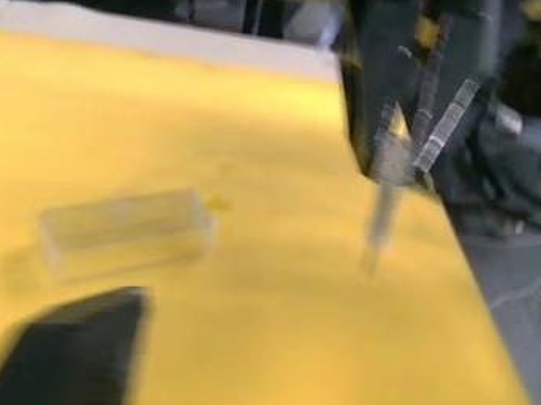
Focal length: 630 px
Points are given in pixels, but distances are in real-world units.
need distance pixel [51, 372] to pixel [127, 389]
2.7 centimetres

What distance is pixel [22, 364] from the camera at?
6.9 centimetres

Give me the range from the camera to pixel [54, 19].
66.5 centimetres

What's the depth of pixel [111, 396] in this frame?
8.5 centimetres

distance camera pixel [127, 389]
9.3 centimetres

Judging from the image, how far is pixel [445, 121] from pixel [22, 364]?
8.0 centimetres

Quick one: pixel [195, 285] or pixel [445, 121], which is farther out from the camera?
Pixel [195, 285]

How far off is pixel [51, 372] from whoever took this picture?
6.8 centimetres

